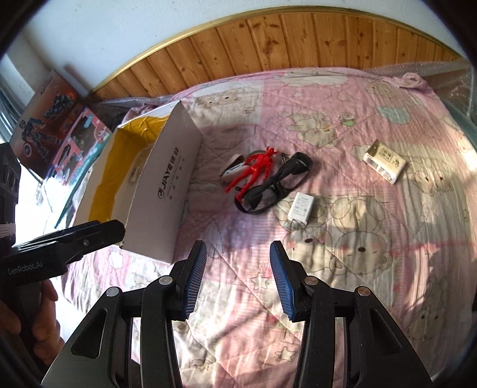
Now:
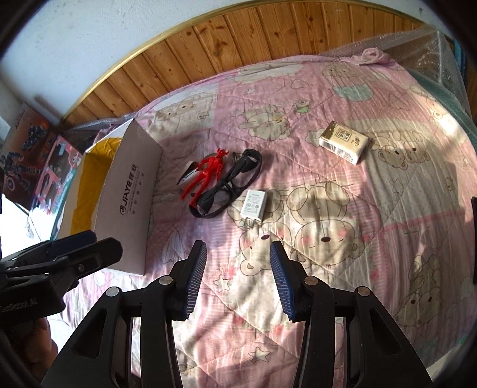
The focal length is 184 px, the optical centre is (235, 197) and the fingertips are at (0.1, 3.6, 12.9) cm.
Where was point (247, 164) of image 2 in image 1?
[298, 167]
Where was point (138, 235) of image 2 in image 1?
[171, 221]
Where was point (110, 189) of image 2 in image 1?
[151, 170]
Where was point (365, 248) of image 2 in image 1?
[393, 262]
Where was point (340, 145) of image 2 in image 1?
[382, 164]
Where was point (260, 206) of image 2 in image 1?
[308, 210]
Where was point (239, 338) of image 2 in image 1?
[268, 337]
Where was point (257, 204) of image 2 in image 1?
[305, 208]
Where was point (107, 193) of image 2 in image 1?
[148, 173]
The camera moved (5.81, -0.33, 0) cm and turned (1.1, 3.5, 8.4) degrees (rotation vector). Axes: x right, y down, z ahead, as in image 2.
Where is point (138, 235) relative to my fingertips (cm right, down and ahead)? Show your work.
Same point in image 1: (171, 221)
Lens distortion: too large to triangulate
Depth by eye ≈ 30.8 cm
Right of the camera ≈ -18.5 cm
Down from the camera ≈ 7.0 cm
From the fingertips = (right, down, depth) - fingertips = (-18.5, 7.0, 30.8) - (0.1, 3.6, 12.9) = (-18.6, 3.4, 17.9) cm
Is that point where the fingertips would close? no
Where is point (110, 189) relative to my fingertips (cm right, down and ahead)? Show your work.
Same point in image 1: (151, 170)
Lens distortion: too large to triangulate
Depth by eye ≈ 26.0 cm
Right of the camera ≈ -21.2 cm
Down from the camera ≈ -1.4 cm
From the fingertips = (right, down, depth) - fingertips = (-21.2, -1.4, 26.0) - (0.1, 3.6, 12.9) = (-21.3, -5.0, 13.1) cm
Is that point where the fingertips would close? no
